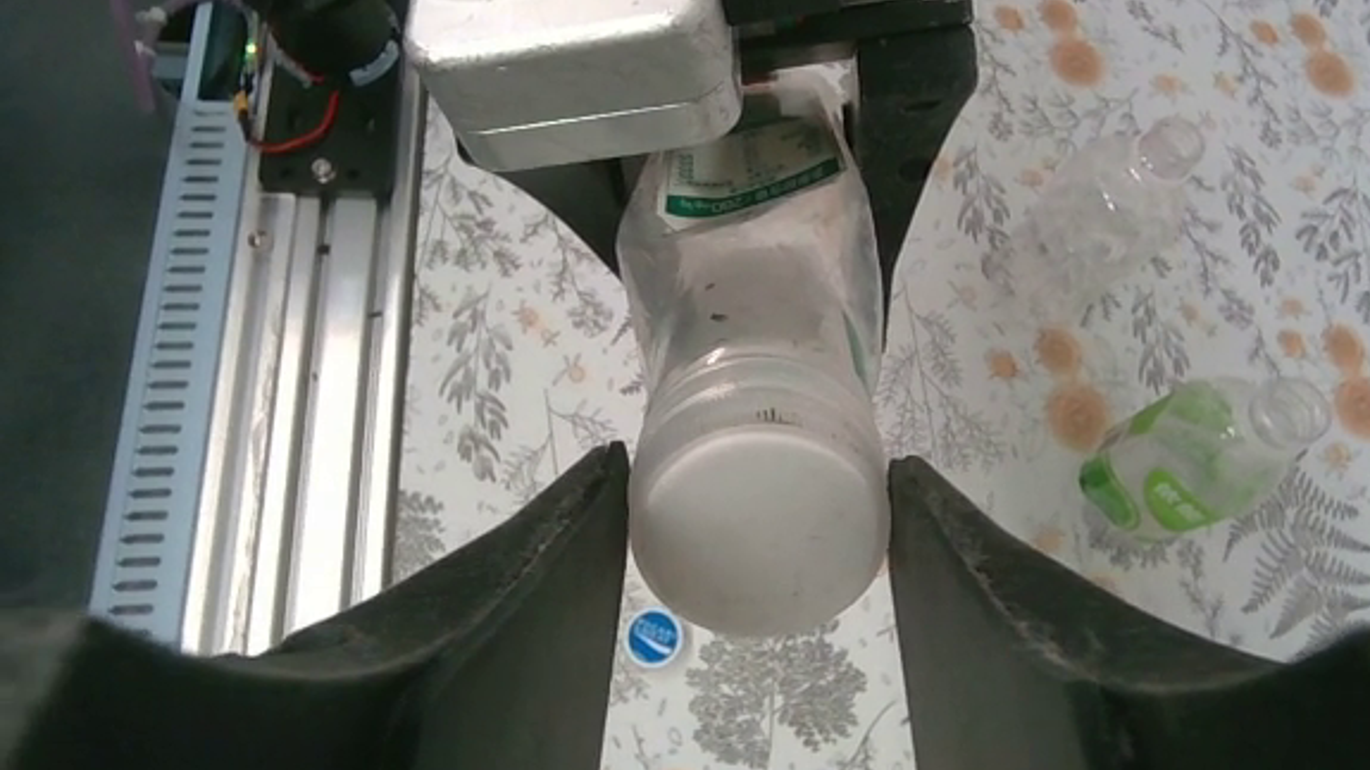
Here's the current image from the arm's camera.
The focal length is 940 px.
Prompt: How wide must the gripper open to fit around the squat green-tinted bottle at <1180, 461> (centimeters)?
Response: 6.4 centimeters

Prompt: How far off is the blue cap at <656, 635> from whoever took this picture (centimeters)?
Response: 45.6 centimeters

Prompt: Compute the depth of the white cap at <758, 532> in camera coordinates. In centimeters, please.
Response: 13.7 centimeters

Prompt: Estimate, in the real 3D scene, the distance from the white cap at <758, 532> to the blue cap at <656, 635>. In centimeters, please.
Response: 34.2 centimeters

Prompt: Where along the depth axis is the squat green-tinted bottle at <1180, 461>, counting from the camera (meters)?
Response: 0.431 meters

